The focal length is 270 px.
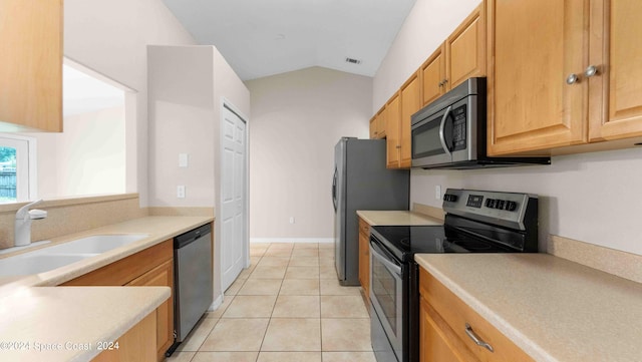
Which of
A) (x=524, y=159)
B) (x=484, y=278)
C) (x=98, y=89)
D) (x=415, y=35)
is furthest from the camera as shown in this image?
(x=98, y=89)

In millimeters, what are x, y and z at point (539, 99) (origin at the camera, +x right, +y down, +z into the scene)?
(770, -287, 969)

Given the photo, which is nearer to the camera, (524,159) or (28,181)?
(524,159)

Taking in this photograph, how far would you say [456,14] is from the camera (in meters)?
2.00

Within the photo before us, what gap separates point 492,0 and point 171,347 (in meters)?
2.74

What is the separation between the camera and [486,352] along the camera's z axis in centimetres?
78

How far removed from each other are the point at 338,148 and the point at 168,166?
1826mm

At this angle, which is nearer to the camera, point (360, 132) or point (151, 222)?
point (151, 222)

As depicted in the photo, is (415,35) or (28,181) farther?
(28,181)

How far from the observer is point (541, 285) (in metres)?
0.88

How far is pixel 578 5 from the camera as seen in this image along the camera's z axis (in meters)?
0.82

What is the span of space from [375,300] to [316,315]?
0.88 m

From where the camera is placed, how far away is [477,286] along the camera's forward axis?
2.88 feet

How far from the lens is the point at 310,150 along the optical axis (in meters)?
5.19

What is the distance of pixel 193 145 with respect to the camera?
8.43ft

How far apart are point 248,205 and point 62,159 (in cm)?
286

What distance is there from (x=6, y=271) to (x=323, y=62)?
15.5ft

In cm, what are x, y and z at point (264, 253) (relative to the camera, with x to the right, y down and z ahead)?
(-93, 119, 452)

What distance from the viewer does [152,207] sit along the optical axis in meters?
2.57

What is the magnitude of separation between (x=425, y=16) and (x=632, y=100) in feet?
7.61

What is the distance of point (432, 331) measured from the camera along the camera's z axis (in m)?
1.13

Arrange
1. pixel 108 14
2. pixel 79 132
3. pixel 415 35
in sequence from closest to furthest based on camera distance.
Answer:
pixel 108 14 < pixel 415 35 < pixel 79 132

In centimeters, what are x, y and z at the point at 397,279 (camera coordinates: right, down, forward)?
(38, 48, 135)
